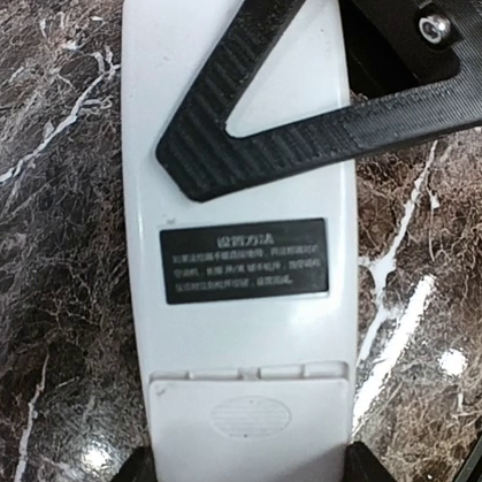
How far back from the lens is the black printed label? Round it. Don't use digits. Eight centimetres.
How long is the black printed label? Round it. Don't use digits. Four centimetres.
